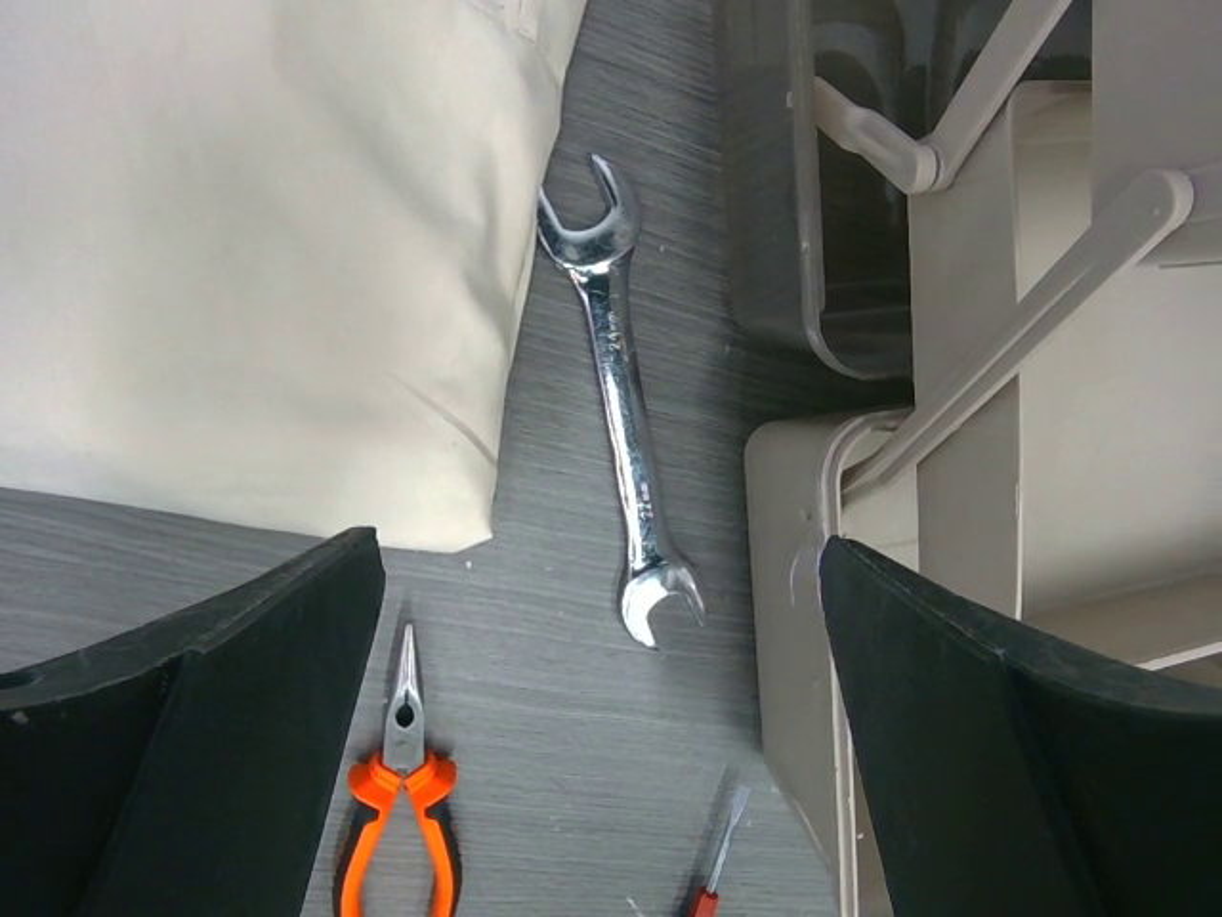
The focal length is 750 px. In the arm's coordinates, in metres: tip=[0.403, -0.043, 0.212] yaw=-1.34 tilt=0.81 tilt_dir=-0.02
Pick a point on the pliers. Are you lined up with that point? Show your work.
Pliers: pixel (409, 765)
Spot straight below the gripper: (499, 461)
Gap right in the picture: about -0.037 m
Gap up in the picture: about -0.136 m
Picture right, in the arm's axes = (cos(yaw), sin(yaw)) = (cos(-1.34), sin(-1.34)) = (0.229, -0.973)
Picture up, in the arm's axes = (-sin(yaw), cos(yaw)) = (0.973, 0.229)
Move = gap right * picture right + gap up * picture up = -0.037 * (0.229, -0.973) + (-0.136) * (0.973, 0.229) = (-0.141, 0.005) m
Target = tip + move = (0.403, -0.043) + (-0.141, 0.005) = (0.262, -0.038) m
Distance to move = sqrt((-0.141)^2 + 0.005^2) = 0.141 m
Lined up (within 0.02 m)? 0.141 >= 0.02, so no
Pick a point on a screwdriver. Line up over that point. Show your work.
Screwdriver: pixel (732, 820)
Spot straight below the gripper: (499, 461)
Gap right in the picture: about 0.127 m
Gap up in the picture: about -0.195 m
Picture right, in the arm's axes = (cos(yaw), sin(yaw)) = (cos(-1.34), sin(-1.34)) = (0.229, -0.973)
Picture up, in the arm's axes = (-sin(yaw), cos(yaw)) = (0.973, 0.229)
Move = gap right * picture right + gap up * picture up = 0.127 * (0.229, -0.973) + (-0.195) * (0.973, 0.229) = (-0.161, -0.168) m
Target = tip + move = (0.403, -0.043) + (-0.161, -0.168) = (0.242, -0.211) m
Distance to move = sqrt((-0.161)^2 + (-0.168)^2) = 0.233 m
Lined up already (within 0.02 m)? 0.233 >= 0.02, so no
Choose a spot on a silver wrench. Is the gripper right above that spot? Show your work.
Silver wrench: pixel (596, 253)
Spot straight below the gripper: (499, 461)
Gap right in the picture: about 0.045 m
Gap up in the picture: about 0.089 m
Picture right, in the arm's axes = (cos(yaw), sin(yaw)) = (cos(-1.34), sin(-1.34)) = (0.229, -0.973)
Picture up, in the arm's axes = (-sin(yaw), cos(yaw)) = (0.973, 0.229)
Move = gap right * picture right + gap up * picture up = 0.045 * (0.229, -0.973) + 0.089 * (0.973, 0.229) = (0.097, -0.023) m
Target = tip + move = (0.403, -0.043) + (0.097, -0.023) = (0.500, -0.066) m
Distance to move = sqrt(0.097^2 + (-0.023)^2) = 0.100 m
Lined up (within 0.02 m)? 0.100 >= 0.02, so no
